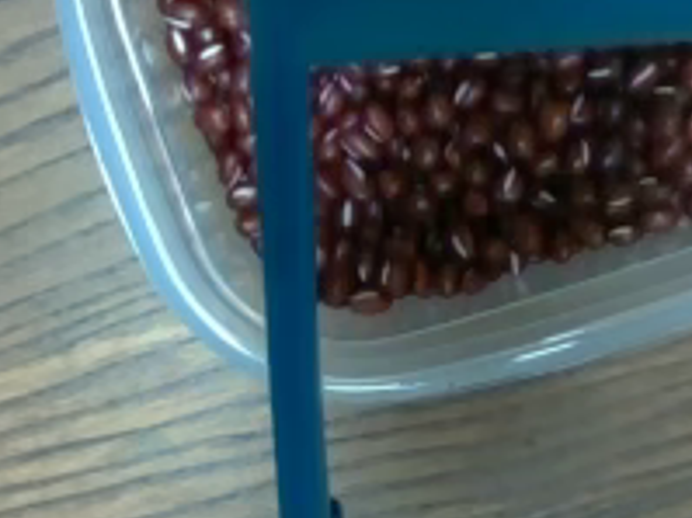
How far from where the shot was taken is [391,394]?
19.1cm

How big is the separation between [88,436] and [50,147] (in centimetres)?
6.9

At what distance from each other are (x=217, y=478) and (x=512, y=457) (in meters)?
0.071

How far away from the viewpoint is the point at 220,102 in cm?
21.7

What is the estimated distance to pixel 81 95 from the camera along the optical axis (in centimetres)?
19.2

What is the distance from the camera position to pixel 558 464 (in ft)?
0.871

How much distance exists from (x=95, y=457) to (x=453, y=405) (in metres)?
0.087

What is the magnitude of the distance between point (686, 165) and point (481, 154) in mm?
38

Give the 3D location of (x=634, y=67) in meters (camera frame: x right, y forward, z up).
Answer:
(0.053, 0.210, 0.035)

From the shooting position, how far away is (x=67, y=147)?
0.865 feet

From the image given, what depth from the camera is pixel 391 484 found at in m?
0.267

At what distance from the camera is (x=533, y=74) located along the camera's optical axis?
0.693 ft

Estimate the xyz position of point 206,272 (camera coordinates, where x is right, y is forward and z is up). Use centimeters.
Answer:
(-2.4, 19.7, -0.3)

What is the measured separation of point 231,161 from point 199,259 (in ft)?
0.099

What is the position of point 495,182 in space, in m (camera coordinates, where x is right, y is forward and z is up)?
(0.028, 0.215, 0.014)

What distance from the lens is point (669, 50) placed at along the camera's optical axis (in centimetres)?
20.9

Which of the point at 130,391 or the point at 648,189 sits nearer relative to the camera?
the point at 648,189

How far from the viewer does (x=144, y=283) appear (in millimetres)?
265

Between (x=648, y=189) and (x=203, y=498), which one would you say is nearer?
(x=648, y=189)
